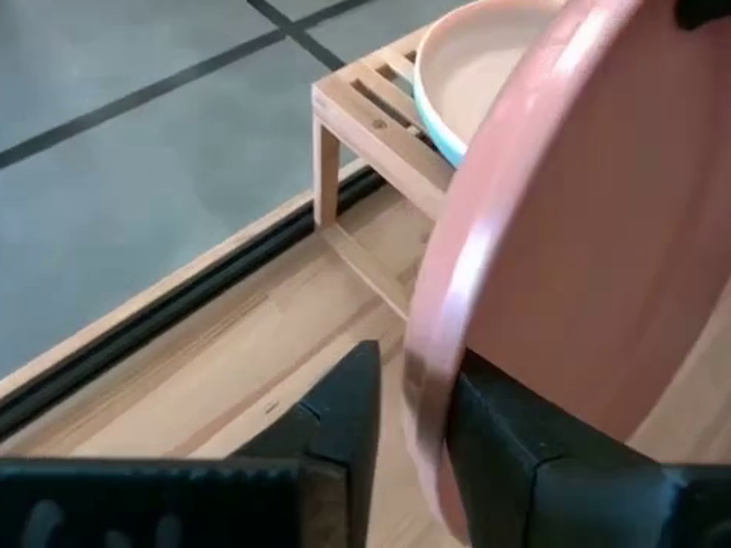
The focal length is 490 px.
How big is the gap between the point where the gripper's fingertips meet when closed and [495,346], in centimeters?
3.0

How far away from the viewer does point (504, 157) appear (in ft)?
0.270

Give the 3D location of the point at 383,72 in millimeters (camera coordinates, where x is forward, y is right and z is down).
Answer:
(343, 12, -140)

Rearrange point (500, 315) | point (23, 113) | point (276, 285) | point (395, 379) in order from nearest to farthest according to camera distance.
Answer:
point (500, 315) < point (395, 379) < point (276, 285) < point (23, 113)

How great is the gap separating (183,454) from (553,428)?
0.349 m

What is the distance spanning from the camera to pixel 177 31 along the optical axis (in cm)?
195.0

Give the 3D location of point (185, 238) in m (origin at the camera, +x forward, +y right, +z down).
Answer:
(1.449, -0.527, -0.105)

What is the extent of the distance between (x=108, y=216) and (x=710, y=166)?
61.63 inches

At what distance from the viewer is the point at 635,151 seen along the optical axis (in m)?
0.152

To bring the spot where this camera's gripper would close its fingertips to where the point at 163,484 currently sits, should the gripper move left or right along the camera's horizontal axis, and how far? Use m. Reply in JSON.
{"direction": "left", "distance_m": 0.026}

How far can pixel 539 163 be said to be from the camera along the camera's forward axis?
82mm

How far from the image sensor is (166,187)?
1.537 metres

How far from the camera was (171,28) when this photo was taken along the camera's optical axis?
6.425 feet

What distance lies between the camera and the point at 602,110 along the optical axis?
0.131 meters

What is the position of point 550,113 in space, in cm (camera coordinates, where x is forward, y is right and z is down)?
(8.1, 3.1, -2.7)

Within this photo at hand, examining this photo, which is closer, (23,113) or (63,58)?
(23,113)

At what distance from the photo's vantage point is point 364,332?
1.377 ft

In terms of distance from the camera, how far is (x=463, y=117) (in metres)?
0.297

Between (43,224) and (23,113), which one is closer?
(43,224)

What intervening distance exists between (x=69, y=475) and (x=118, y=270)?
1.500 m

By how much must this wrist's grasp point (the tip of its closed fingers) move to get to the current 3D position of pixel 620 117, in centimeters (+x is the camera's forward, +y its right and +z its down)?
(3.0, 6.1, -6.4)

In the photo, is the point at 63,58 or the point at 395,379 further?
the point at 63,58

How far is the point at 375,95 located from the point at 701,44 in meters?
0.210

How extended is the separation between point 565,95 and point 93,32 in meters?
2.307

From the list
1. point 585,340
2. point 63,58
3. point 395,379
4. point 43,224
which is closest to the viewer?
point 585,340

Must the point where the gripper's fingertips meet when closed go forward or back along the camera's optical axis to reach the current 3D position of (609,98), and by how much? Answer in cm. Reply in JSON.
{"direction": "forward", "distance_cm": 2.2}

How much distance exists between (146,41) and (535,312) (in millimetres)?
2168
